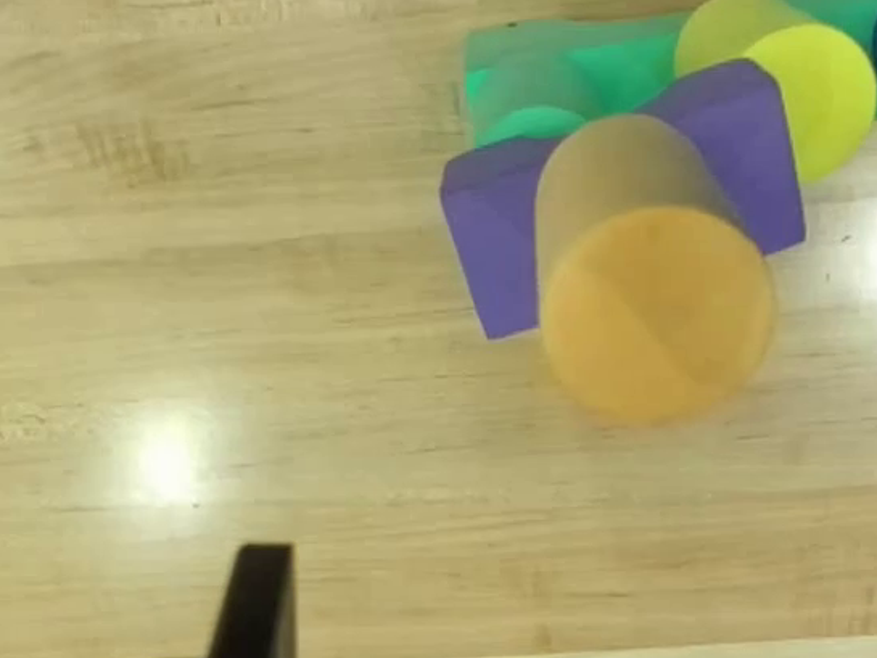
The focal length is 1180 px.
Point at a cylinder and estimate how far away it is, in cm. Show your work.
Location: (655, 285)
Opposite edges: (541, 272), (764, 263)
Apparent size = sqrt((764 - 541)**2 + (272 - 263)**2) = 223 px
Actual size ~ 3.4 cm
Distance from the camera = focal length * actual size / apparent size = 1180 * 3.4 / 223 = 18.0 cm
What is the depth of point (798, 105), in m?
0.279
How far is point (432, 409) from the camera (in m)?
0.490
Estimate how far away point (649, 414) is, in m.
0.196
